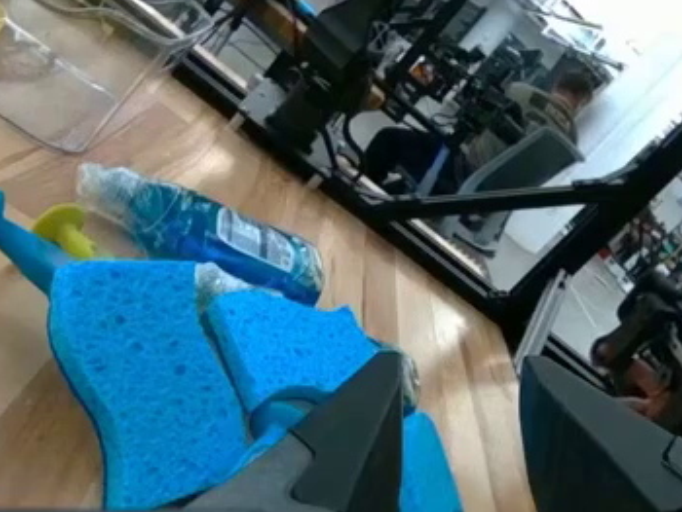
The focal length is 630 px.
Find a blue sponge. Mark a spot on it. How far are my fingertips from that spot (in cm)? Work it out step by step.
Where the fingertips would meet: pixel (474, 387), depth ≈ 11.0 cm
Blue sponge: pixel (135, 359), depth ≈ 26.0 cm
Ahead = object depth - fingertip depth = 26.0 - 11.0 = 15.0 cm
Right of the fingertips ≈ -12.6 cm
Down from the fingertips ≈ 1.5 cm
Distance = √(ahead² + right² + down²) = √(15.0² + (-12.6)² + 1.5²) = 19.6 cm
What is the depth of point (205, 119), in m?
0.727
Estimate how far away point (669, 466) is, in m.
0.068
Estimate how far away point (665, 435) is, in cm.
7.5
